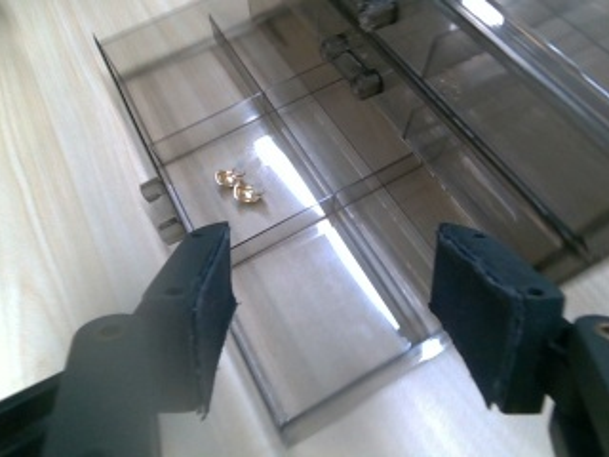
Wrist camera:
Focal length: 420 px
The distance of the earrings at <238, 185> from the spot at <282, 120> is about 1.8 inches.
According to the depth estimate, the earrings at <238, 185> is 8.4 inches from the camera.
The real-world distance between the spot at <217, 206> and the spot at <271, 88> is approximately 3.2 inches.
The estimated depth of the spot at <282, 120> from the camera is 9.1 inches.
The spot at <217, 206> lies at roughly 8.2 inches from the camera.
